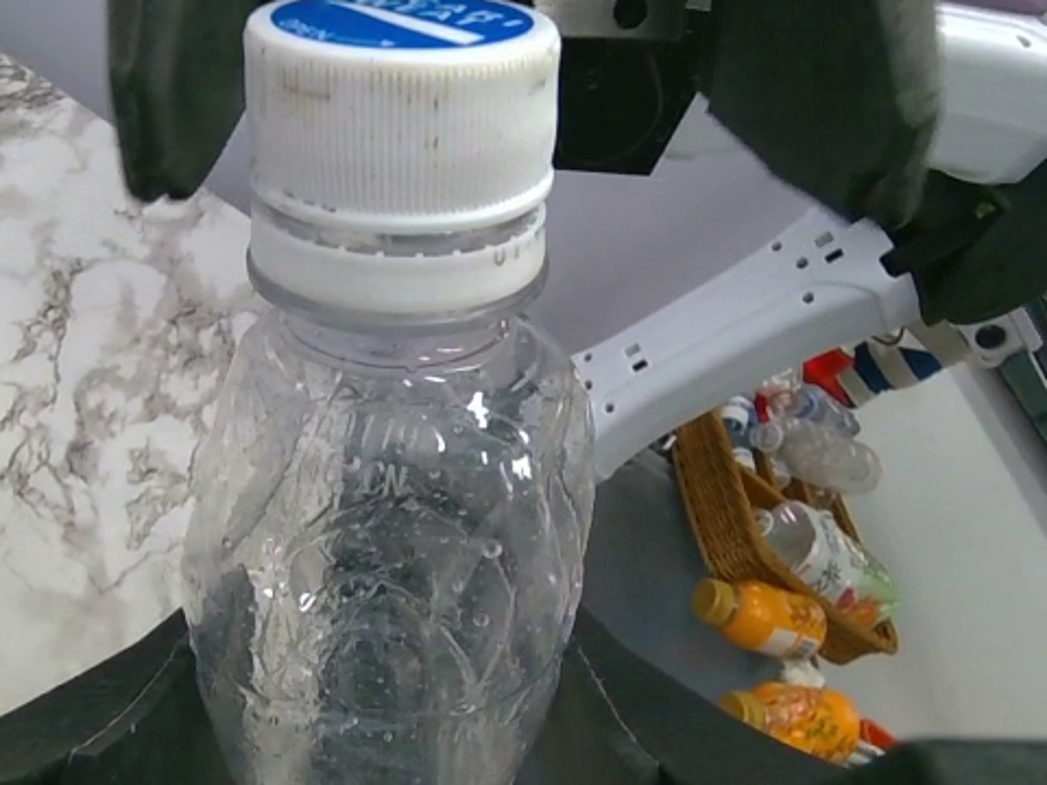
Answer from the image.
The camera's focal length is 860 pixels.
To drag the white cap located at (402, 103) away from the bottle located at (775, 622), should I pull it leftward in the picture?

yes

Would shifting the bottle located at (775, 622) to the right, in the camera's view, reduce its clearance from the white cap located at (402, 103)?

no

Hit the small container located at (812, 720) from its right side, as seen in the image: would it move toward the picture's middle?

yes

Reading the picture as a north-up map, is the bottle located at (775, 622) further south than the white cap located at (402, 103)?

yes

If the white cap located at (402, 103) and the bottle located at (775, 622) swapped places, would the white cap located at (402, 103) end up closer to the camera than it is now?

no

